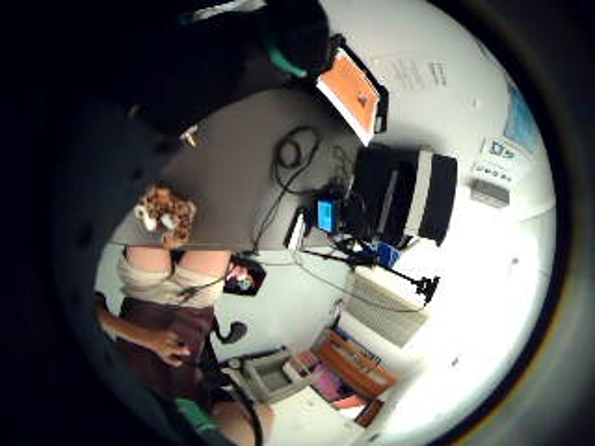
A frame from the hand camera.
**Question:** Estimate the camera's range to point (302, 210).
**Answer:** About 0.469 metres from the camera.

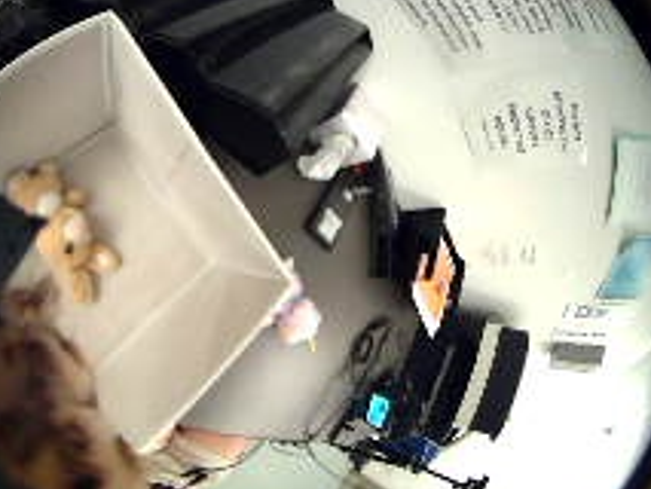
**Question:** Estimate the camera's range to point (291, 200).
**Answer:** About 0.439 metres from the camera.

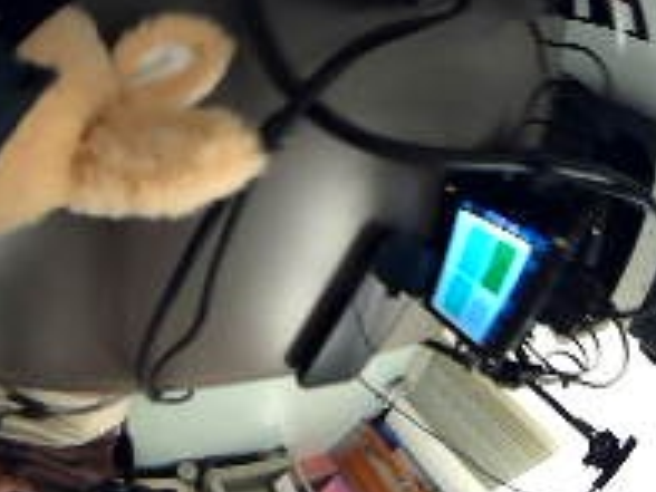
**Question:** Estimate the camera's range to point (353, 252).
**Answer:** About 0.170 metres from the camera.

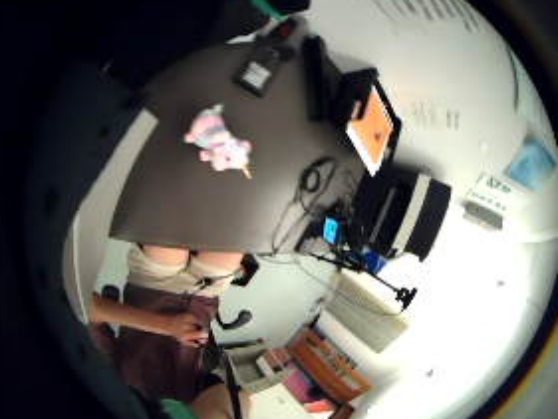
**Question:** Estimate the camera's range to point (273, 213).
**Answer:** About 0.487 metres from the camera.

